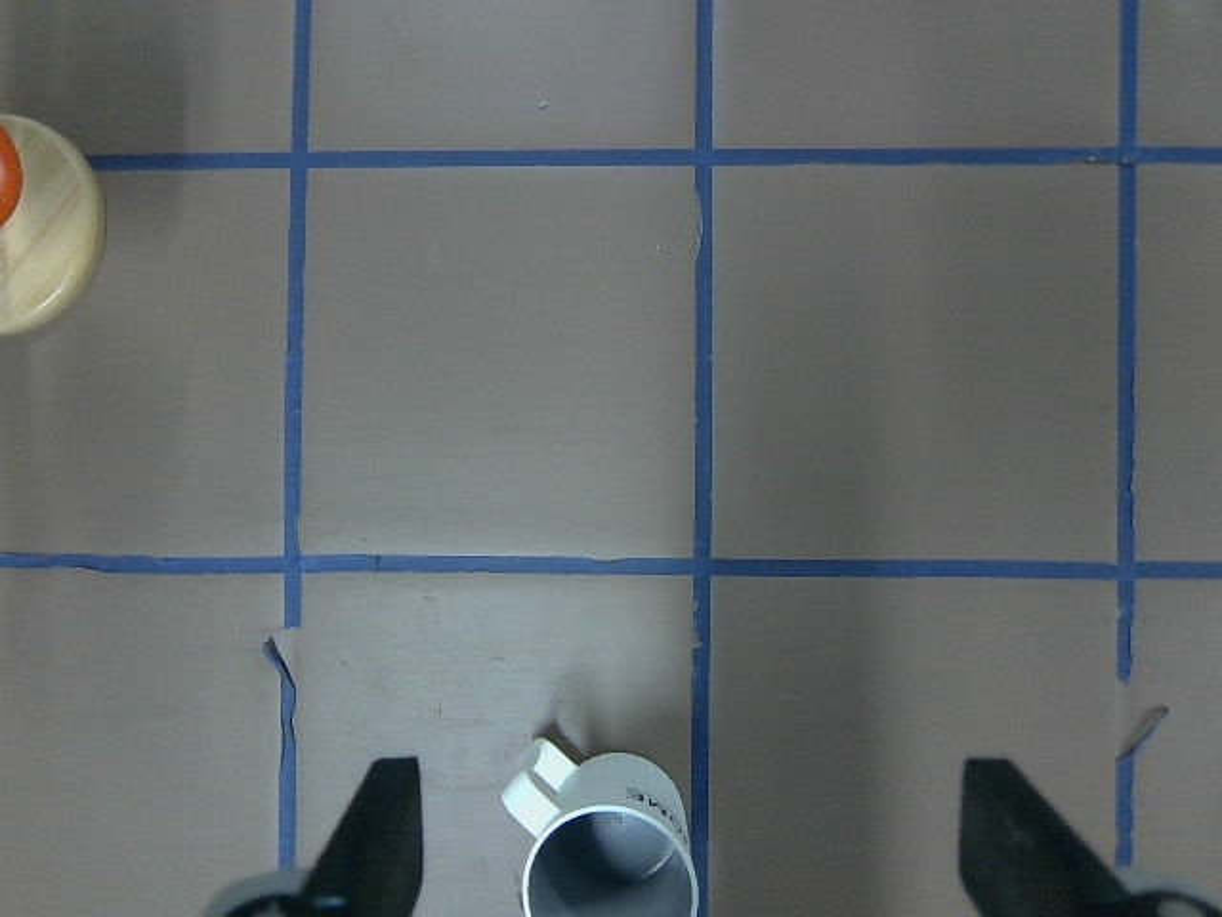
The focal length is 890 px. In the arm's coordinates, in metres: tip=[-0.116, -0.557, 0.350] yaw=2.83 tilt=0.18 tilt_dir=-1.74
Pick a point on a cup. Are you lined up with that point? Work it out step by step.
Cup: at (600, 870)
Spot straight below the gripper: (660, 601)
Gap right in the picture ~ -0.038 m
Gap up in the picture ~ -0.154 m
Picture right, in the arm's axes = (cos(yaw), sin(yaw)) = (cos(2.83), sin(2.83)) = (-0.952, 0.307)
Picture up, in the arm's axes = (-sin(yaw), cos(yaw)) = (-0.307, -0.952)
Move = gap right * picture right + gap up * picture up = -0.038 * (-0.952, 0.307) + (-0.154) * (-0.307, -0.952) = (0.083, 0.135) m
Goal = tip + move = (-0.116, -0.557) + (0.083, 0.135) = (-0.033, -0.422) m
Distance to move = sqrt(0.083**2 + 0.135**2) = 0.158 m
Lined up (within 0.02 m)? 0.158 >= 0.02, so no
